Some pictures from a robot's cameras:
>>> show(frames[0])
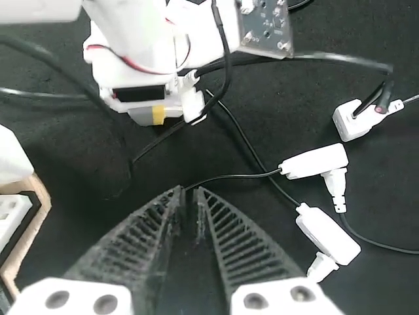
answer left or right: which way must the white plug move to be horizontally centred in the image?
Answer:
left
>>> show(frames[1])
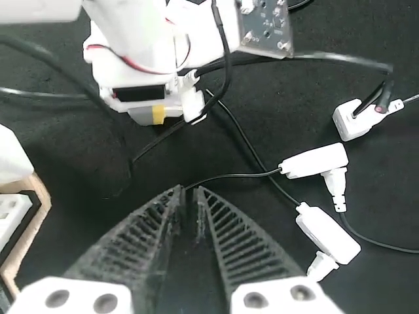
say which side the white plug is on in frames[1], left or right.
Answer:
right
